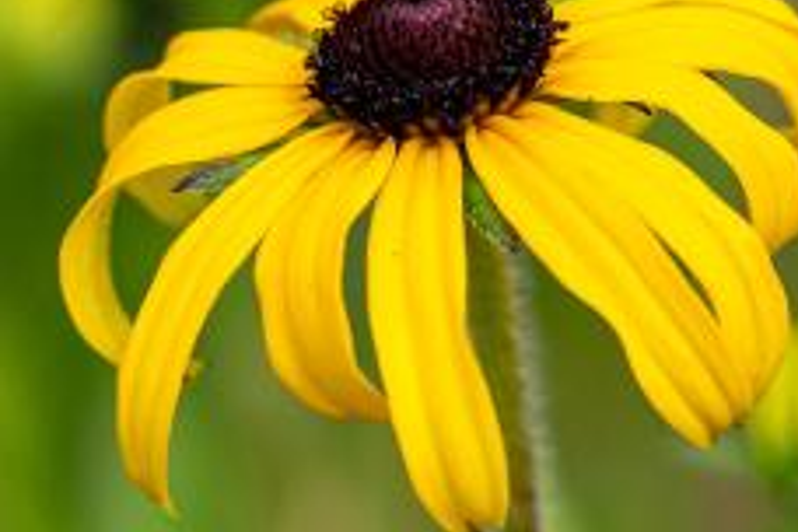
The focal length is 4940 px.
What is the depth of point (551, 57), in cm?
34.7
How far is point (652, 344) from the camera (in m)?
0.332
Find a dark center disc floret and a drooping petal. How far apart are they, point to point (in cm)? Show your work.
Dark center disc floret: at (435, 50), depth ≈ 34.0 cm
Drooping petal: at (432, 341), depth ≈ 32.9 cm
Gap in the image plane ≈ 2.1 cm
Depth gap = 34.0 − 32.9 = 1.1 cm
Total distance = √(gap in the image plane² + depth gap²) = √(2.1² + 1.1²) = 2.4 cm
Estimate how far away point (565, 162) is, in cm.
33.4
